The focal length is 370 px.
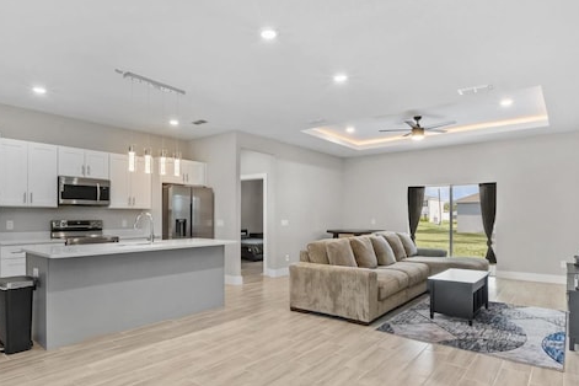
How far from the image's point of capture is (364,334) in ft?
12.7

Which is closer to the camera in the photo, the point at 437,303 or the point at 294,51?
the point at 294,51

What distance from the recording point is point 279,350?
3348 mm

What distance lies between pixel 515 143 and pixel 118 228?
7.73m

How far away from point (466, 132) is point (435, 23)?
4.93 metres

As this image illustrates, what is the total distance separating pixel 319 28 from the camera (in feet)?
10.5

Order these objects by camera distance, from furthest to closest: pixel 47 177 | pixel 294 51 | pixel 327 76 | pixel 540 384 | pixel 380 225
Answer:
1. pixel 380 225
2. pixel 47 177
3. pixel 327 76
4. pixel 294 51
5. pixel 540 384

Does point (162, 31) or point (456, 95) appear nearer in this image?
point (162, 31)

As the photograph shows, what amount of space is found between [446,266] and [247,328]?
12.2 feet

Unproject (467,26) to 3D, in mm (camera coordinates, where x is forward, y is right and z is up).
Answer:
(3233, 1438, 1345)

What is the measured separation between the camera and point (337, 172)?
31.7 feet

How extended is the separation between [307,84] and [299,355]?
303 centimetres

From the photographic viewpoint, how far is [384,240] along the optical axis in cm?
626

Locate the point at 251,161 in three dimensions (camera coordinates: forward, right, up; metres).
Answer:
(8.39, -0.89, 0.69)

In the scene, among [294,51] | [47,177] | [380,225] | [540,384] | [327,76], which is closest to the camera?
[540,384]

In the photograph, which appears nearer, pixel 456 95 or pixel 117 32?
pixel 117 32

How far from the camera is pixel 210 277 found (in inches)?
191

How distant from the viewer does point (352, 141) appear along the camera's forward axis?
8.60 metres

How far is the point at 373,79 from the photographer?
14.5ft

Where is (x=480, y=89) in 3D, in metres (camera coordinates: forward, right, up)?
(4.76, 2.29, 1.24)

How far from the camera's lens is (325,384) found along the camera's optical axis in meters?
2.70

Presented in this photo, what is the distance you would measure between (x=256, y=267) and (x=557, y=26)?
7160 mm

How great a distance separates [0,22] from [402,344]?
4.55m
